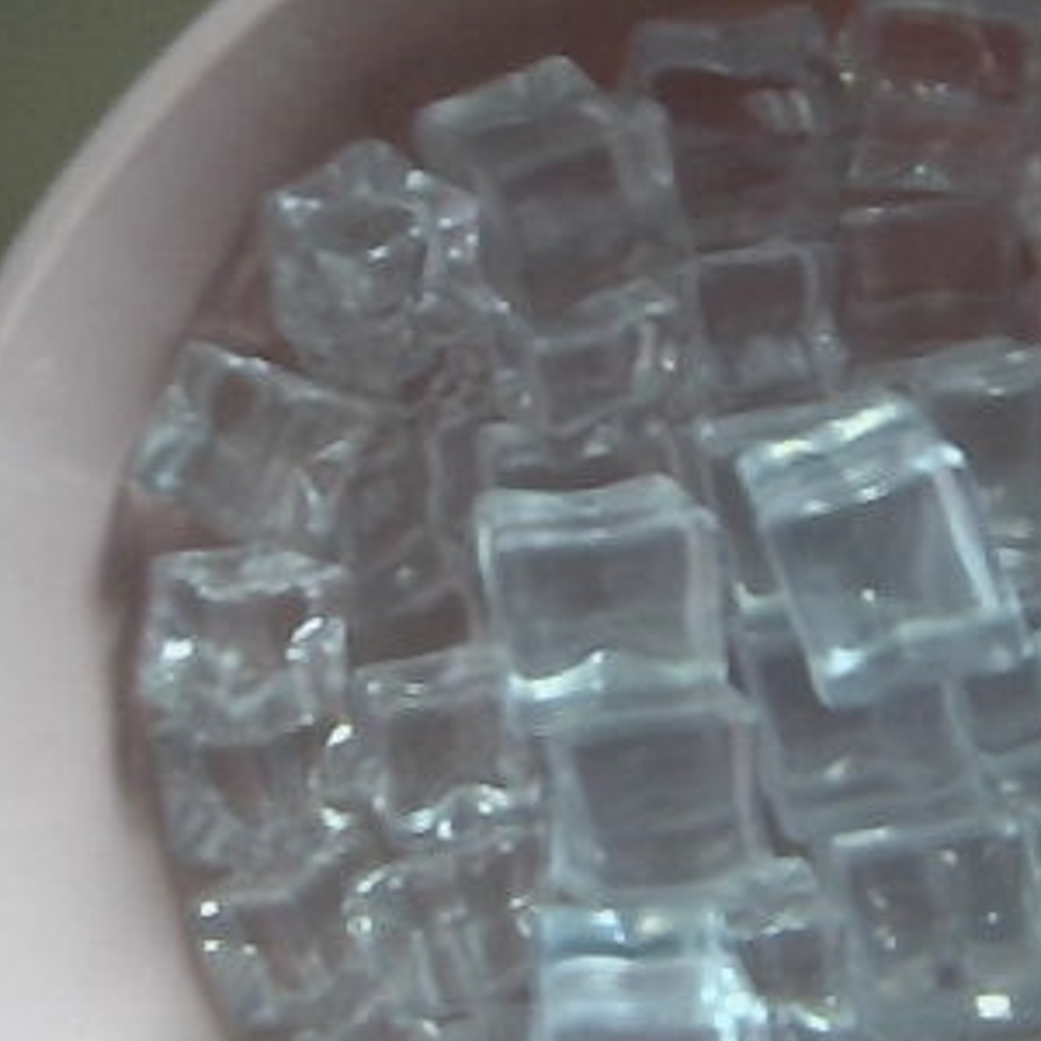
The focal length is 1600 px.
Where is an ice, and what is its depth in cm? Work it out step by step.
Position in the image: (602, 581)
Opposite edges: (492, 603), (718, 568)
Span in pixels = √((718 − 492)² + (603 − 568)²) = 229 px
Actual span ≈ 2.6 cm
Depth = focal length × actual span / span in pixels = 1600 × 2.6 / 229 = 18.2 cm
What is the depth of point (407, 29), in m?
0.162
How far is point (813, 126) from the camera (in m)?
0.186
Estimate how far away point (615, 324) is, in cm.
18.2
